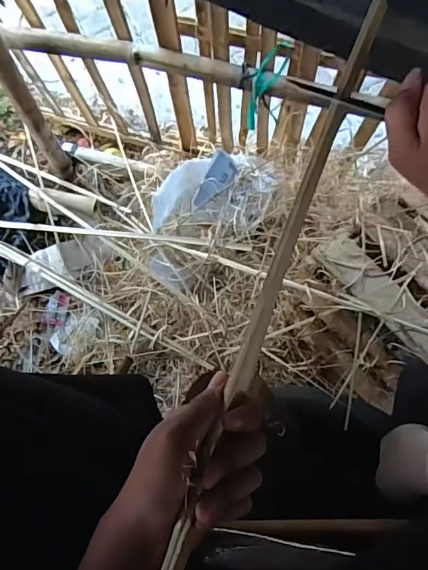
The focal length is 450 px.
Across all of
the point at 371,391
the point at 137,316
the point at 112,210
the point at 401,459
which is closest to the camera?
the point at 401,459

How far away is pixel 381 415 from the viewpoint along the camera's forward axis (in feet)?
2.538

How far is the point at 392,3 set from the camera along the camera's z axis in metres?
0.446

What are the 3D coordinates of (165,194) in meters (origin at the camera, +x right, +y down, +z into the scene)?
(-0.126, -0.221, 1.189)

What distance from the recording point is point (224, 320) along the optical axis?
1144 millimetres

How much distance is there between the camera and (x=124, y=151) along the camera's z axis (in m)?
1.441

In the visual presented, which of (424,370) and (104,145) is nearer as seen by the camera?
(424,370)

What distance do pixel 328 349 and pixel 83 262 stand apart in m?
0.743

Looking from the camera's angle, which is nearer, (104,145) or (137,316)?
(137,316)

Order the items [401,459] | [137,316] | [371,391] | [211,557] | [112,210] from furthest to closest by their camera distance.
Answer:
[112,210]
[137,316]
[371,391]
[401,459]
[211,557]

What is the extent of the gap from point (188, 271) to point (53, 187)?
0.460 meters

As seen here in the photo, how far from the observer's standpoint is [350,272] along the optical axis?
907 mm

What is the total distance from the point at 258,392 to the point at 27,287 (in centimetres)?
85.0

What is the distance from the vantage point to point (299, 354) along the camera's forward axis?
44.21 inches

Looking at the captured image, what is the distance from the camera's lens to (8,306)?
4.275ft

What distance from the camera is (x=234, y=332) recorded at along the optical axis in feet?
3.751

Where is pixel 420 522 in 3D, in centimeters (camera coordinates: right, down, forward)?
(22.2, 25.7, 47.5)

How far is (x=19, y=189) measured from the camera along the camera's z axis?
1.303m

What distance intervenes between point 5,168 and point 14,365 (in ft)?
1.836

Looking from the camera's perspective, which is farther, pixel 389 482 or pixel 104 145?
pixel 104 145

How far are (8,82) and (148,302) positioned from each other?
0.581 metres

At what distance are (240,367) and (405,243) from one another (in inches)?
28.54

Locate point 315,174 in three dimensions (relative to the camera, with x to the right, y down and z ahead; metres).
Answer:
(0.078, -0.083, 0.376)
